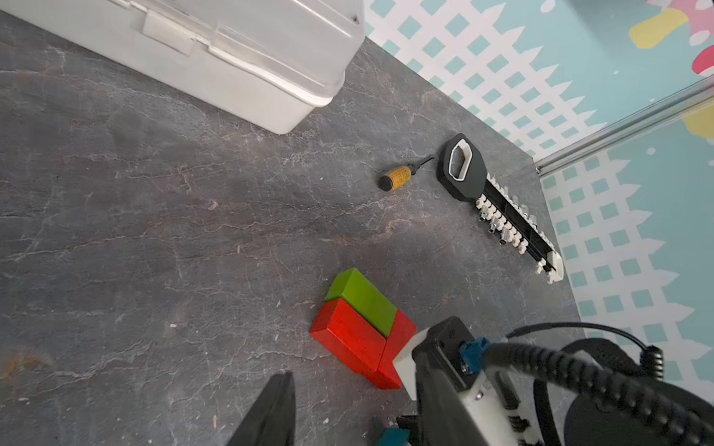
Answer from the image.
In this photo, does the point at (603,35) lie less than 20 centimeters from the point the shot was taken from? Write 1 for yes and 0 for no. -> 0
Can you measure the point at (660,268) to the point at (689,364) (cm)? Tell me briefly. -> About 16.2 centimeters, straight-line.
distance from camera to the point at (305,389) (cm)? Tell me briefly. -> Approximately 27.4 centimeters.
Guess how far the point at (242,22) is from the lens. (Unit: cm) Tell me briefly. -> Looks like 22.9 centimeters.
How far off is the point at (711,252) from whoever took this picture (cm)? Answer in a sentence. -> I'd estimate 62.2 centimeters.
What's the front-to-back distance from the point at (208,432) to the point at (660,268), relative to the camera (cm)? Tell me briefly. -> Around 44.7 centimeters deeper.
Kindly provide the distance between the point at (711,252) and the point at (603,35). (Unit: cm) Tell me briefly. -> Just about 41.7 centimeters.
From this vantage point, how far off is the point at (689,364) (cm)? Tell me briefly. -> Close to 61.2 centimeters.
